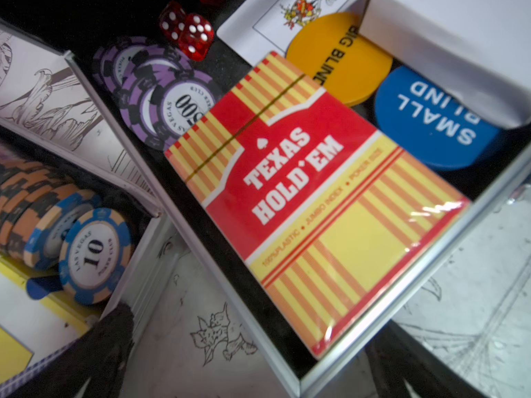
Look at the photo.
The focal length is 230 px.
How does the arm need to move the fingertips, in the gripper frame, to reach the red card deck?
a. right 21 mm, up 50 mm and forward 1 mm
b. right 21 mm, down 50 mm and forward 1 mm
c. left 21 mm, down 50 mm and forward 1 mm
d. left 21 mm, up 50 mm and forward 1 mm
a
